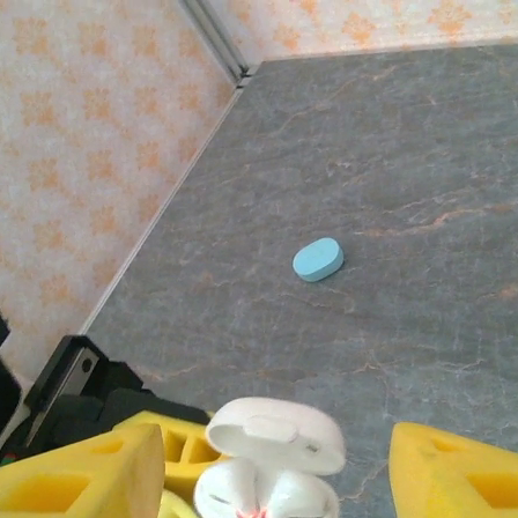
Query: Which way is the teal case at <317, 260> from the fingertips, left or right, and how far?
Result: Right 4.8 centimeters.
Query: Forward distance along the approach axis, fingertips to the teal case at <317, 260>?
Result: 40.9 centimeters.
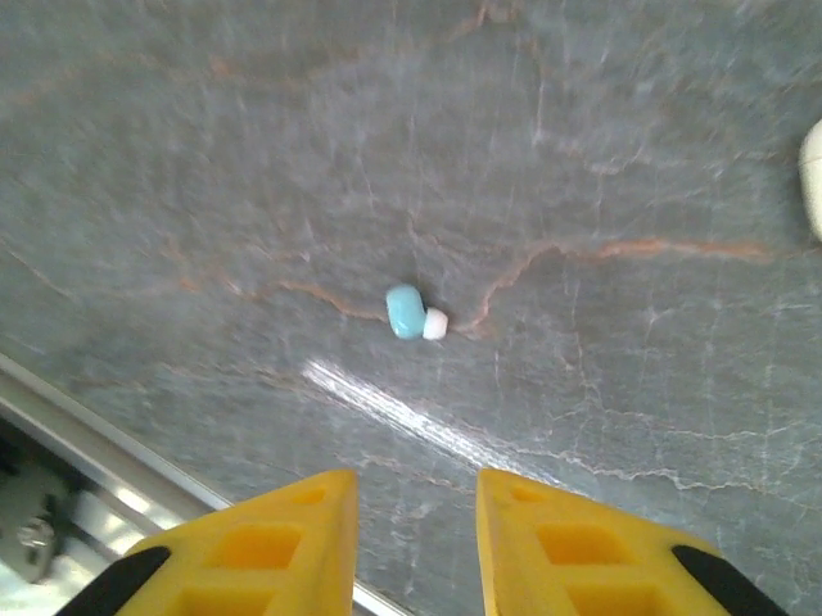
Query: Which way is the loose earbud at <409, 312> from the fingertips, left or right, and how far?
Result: Left 0.3 centimeters.
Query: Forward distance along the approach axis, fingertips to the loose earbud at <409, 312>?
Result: 10.7 centimeters.
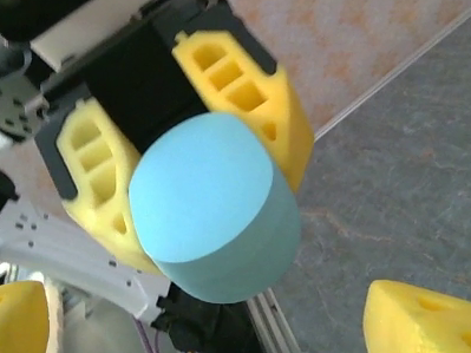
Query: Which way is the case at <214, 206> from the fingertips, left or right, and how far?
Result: Right 0.2 centimeters.
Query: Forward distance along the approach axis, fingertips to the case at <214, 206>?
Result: 2.4 centimeters.
